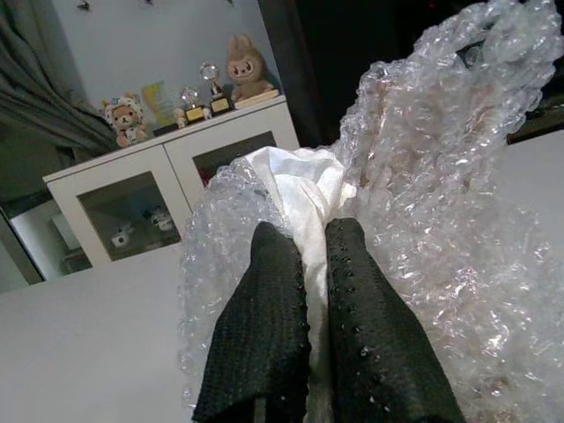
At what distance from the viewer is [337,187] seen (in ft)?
0.36

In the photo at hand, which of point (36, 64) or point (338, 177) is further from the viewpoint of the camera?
point (36, 64)

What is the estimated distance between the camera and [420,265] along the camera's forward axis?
4.17 inches

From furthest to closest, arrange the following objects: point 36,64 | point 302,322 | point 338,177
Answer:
point 36,64, point 338,177, point 302,322

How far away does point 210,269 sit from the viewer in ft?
0.40

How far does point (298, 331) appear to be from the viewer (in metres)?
0.06

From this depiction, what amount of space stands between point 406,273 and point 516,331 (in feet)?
0.10

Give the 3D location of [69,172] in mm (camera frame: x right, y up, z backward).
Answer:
(-605, 98, -1013)

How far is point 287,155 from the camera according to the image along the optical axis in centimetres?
11.8

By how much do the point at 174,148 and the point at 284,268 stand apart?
3.245ft

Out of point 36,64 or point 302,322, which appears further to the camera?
point 36,64

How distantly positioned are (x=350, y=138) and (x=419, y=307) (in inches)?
2.26

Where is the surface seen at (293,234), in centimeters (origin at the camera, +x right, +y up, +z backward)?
(0.3, -0.7, -9.1)

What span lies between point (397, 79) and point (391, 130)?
0.02 meters

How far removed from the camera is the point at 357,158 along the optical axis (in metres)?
0.12

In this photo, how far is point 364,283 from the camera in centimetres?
6.8

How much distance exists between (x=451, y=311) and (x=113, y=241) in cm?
117.3

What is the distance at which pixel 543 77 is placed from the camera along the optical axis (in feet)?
0.38

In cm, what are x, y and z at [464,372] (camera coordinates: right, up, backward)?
(4.6, -4.1, -8.8)

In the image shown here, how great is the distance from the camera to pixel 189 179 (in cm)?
102.7

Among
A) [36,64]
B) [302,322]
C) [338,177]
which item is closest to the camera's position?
[302,322]

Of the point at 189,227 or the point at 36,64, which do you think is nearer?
the point at 189,227

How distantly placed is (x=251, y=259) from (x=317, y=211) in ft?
0.10
